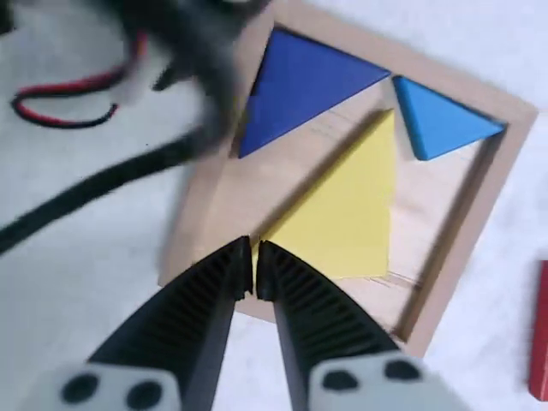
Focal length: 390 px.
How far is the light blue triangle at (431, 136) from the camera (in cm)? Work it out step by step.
True size ≈ 2.8 cm
Opposite edges: (420, 160), (450, 99)
Size in pixels = √((450 − 420)² + (160 − 99)²) = 68 px
Distance = focal length × true size / size in pixels = 390 × 2.8 / 68 = 16.1 cm
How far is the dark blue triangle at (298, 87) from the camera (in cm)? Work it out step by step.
True size ≈ 3.8 cm
Opposite edges: (269, 36), (315, 117)
Size in pixels = √((315 − 269)² + (117 − 36)²) = 93 px
Distance = focal length × true size / size in pixels = 390 × 3.8 / 93 = 15.9 cm
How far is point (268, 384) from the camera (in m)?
0.178
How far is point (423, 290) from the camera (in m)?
0.180
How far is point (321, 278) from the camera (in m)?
0.110
